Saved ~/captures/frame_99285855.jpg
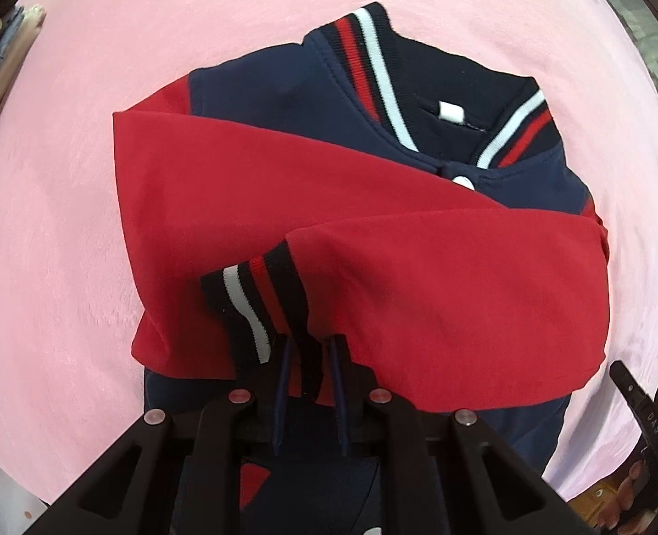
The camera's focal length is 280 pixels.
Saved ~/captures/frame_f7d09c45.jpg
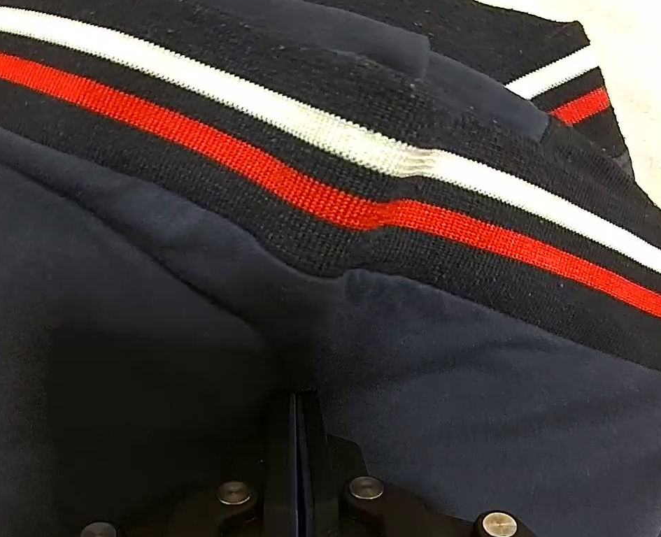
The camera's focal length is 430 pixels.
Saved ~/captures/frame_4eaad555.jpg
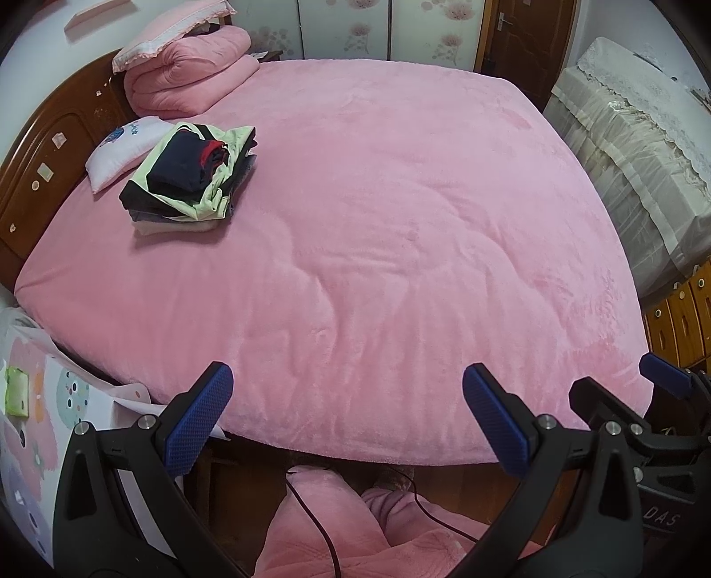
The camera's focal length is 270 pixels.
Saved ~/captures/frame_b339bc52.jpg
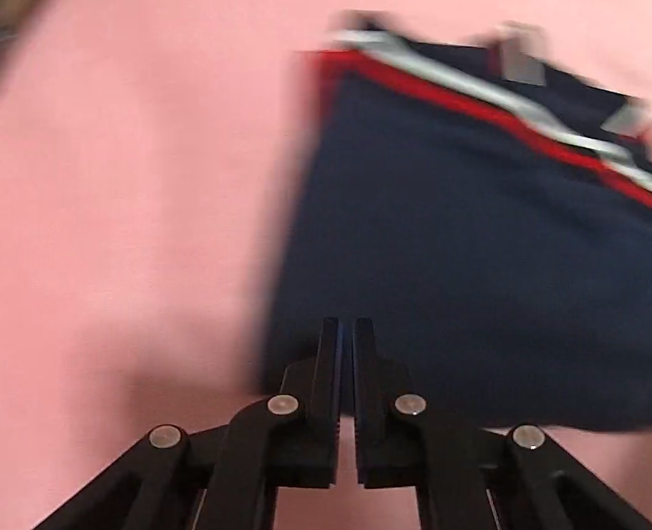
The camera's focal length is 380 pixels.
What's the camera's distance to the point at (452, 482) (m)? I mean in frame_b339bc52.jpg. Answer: 0.059
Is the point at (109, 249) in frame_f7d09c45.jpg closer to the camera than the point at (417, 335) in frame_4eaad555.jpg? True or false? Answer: true
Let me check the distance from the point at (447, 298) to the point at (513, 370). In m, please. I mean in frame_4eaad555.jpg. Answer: 0.189
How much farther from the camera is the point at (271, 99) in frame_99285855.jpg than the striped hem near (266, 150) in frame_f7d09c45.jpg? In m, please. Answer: 0.055
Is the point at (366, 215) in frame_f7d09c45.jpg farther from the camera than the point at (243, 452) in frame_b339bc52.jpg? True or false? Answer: true
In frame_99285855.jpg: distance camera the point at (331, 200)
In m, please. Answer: 0.142
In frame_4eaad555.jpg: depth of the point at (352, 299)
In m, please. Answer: 0.499
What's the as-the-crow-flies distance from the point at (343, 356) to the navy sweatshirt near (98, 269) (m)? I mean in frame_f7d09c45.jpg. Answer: 0.067
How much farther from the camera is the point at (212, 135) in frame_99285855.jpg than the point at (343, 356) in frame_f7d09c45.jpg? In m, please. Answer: 0.032
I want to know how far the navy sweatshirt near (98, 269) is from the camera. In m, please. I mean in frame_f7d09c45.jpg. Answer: 0.096
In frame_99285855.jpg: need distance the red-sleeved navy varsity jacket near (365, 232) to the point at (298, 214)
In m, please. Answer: 0.039
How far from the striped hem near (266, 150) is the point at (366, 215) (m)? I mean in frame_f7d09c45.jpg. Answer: 0.029
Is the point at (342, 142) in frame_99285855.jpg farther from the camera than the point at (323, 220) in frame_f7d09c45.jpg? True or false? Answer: true
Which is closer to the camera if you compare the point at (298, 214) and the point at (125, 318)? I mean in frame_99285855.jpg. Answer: point at (298, 214)
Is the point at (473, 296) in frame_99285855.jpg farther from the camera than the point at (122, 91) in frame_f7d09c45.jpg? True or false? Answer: true
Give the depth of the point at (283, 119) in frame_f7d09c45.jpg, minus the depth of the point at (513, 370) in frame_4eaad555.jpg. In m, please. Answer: -0.325
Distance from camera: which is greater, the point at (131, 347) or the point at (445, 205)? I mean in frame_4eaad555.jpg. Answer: point at (445, 205)
